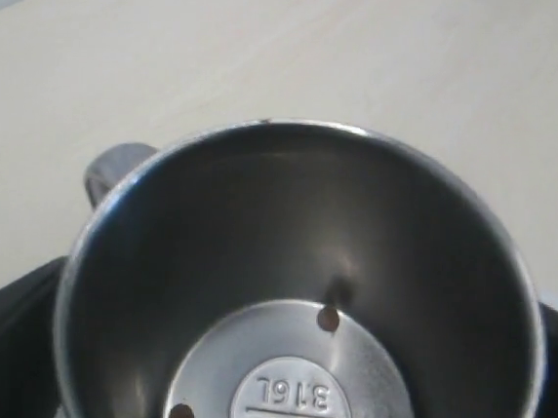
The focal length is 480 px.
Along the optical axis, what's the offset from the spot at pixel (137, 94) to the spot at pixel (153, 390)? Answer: About -14.1 cm
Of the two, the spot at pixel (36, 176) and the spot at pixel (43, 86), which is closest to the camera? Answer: The spot at pixel (36, 176)
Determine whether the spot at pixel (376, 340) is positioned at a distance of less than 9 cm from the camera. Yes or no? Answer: No
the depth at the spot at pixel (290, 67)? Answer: About 26.6 cm
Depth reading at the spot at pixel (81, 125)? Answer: About 23.5 cm
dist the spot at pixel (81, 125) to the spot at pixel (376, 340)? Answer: About 18.2 cm
